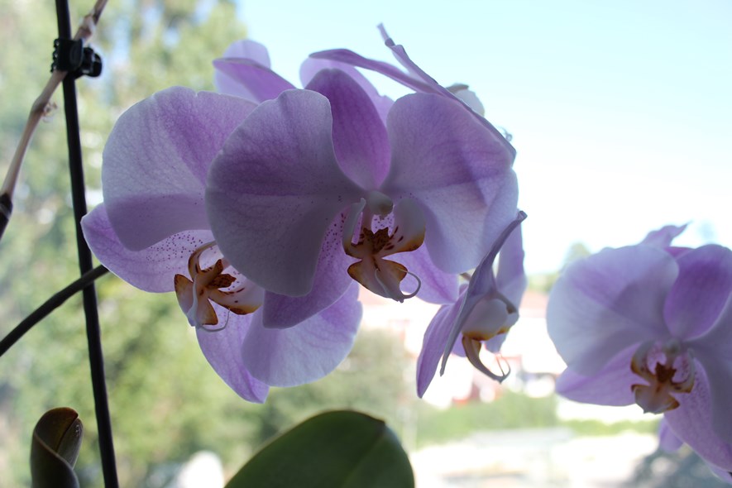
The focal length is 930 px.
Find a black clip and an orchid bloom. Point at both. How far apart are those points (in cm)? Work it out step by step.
Black clip: pixel (75, 59), depth: about 33.3 cm
Orchid bloom: pixel (188, 249), depth: about 31.7 cm
Offset across the image: about 8.0 cm
Depth offset = 33.3 - 31.7 = 1.6 cm
Straight-line distance = sqrt(offset across the image^2 + depth offset^2) = sqrt(8.0^2 + 1.6^2) = 8.2 cm
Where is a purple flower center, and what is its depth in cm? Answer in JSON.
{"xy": [213, 289], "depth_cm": 29.3}
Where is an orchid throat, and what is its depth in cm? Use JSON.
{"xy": [383, 242], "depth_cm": 28.8}
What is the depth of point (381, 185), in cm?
29.9
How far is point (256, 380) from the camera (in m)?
0.333
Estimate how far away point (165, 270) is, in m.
0.316
